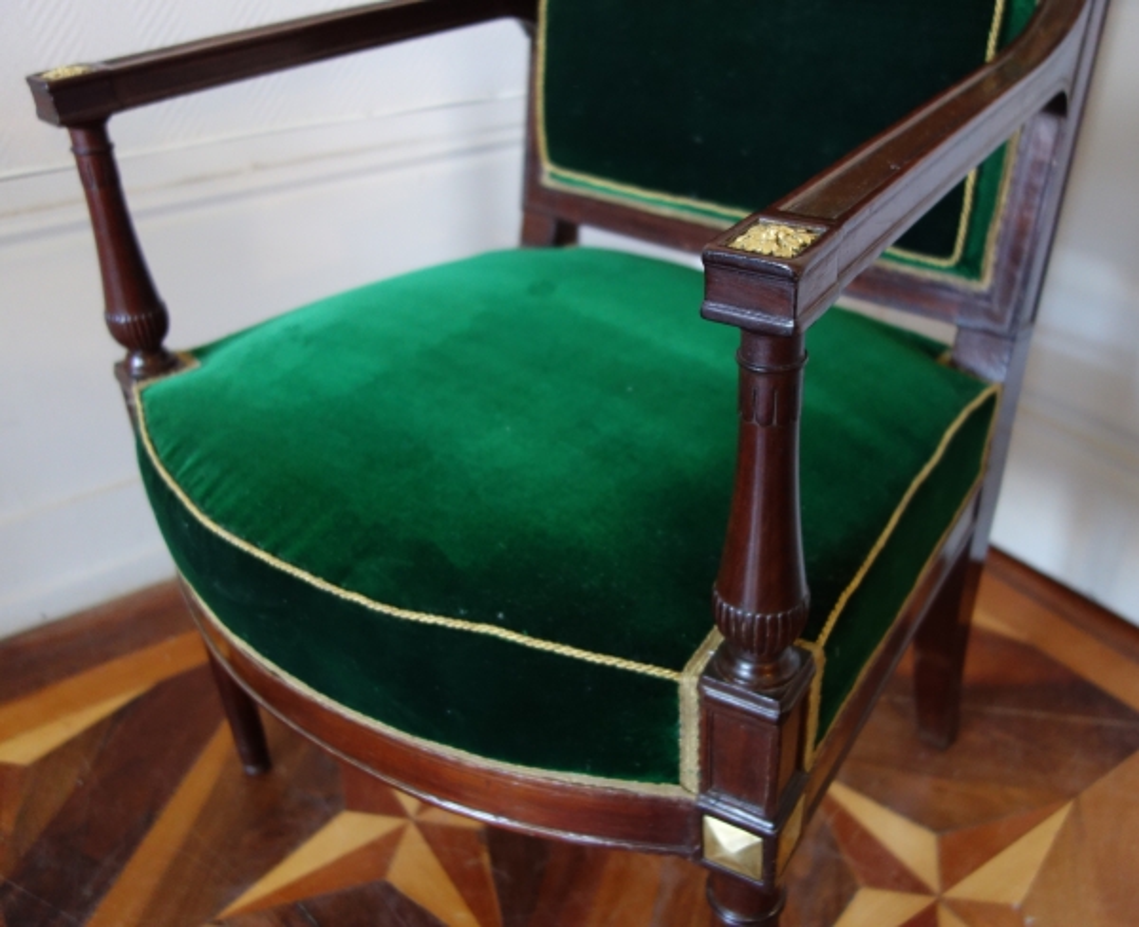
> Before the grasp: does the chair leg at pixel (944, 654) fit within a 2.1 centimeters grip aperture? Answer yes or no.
no
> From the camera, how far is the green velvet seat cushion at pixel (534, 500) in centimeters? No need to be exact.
Close to 105 centimeters.
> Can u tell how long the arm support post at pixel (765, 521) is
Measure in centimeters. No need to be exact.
Somewhere around 21 centimeters.
